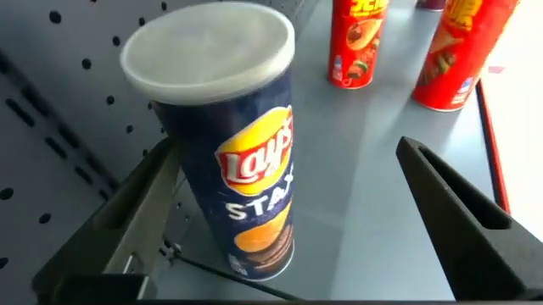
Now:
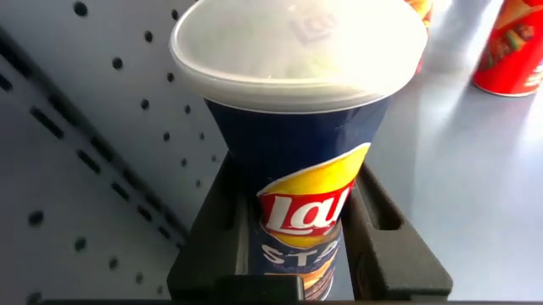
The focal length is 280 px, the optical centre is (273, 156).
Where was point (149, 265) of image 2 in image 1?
hidden
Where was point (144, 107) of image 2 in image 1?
[111, 102]
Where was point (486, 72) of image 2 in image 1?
[422, 88]
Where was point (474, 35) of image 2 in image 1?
[421, 54]
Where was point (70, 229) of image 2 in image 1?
[36, 206]
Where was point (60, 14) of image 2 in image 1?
[36, 20]
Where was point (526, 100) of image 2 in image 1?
[453, 115]
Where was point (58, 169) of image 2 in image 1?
[28, 153]
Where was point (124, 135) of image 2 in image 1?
[90, 127]
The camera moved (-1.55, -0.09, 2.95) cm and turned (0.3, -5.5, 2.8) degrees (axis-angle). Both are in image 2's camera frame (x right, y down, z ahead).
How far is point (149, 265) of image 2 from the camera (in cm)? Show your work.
Same point in image 1: hidden, so can't triangulate
Estimated depth ≈ 18.0 cm
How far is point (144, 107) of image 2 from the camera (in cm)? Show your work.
Same point in image 1: (111, 102)
Lens distortion: small
With the camera's turn undone = (111, 102) rotated by (-0.3, 5.5, -2.8) degrees = (143, 113)
Disparity in y = 113 − 107 = 6 px, too small to triangulate
Estimated depth ≈ 15.8 cm
